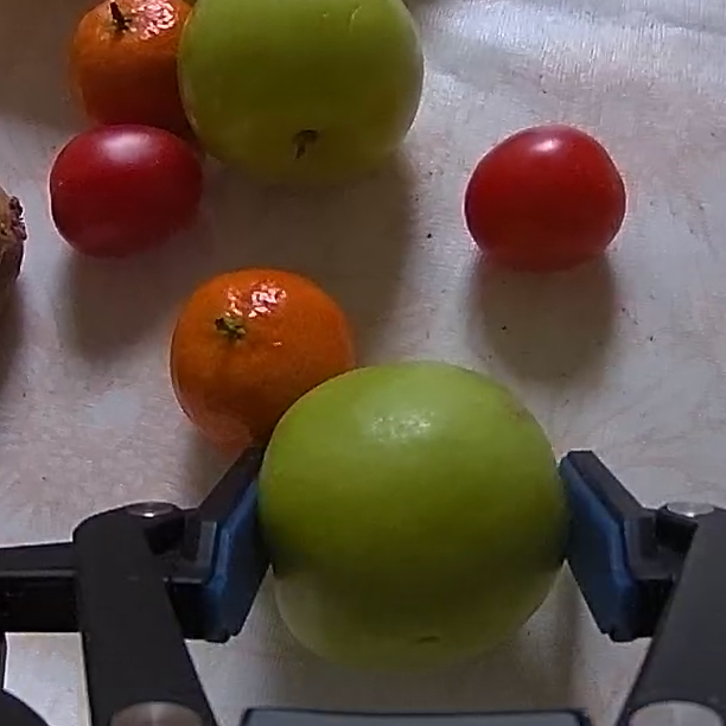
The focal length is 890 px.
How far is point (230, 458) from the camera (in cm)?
18.1
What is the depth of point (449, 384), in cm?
12.3
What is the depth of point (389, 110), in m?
0.183
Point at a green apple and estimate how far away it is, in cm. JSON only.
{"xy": [409, 524], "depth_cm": 11.0}
